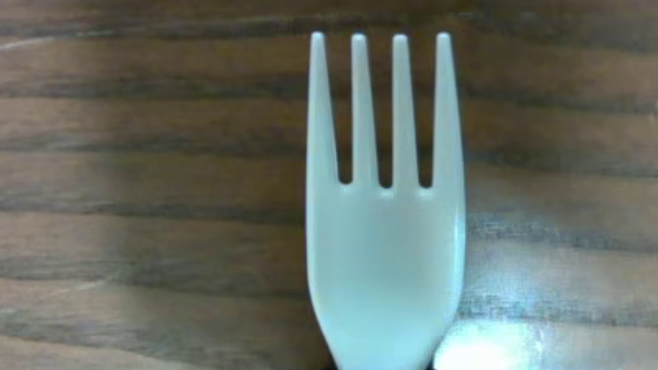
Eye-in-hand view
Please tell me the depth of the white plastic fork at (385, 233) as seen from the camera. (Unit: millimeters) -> Around 80 mm
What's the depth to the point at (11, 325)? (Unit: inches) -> Around 3.7 in
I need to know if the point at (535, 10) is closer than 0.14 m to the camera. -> Yes
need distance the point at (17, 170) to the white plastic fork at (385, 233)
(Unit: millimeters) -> Around 60 mm
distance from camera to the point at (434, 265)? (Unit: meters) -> Around 0.080 m
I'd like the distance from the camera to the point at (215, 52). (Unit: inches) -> Around 3.0 in
